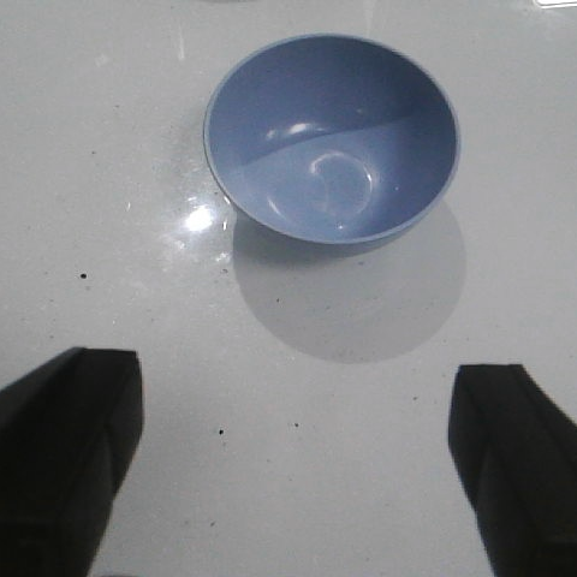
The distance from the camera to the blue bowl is 37 cm.
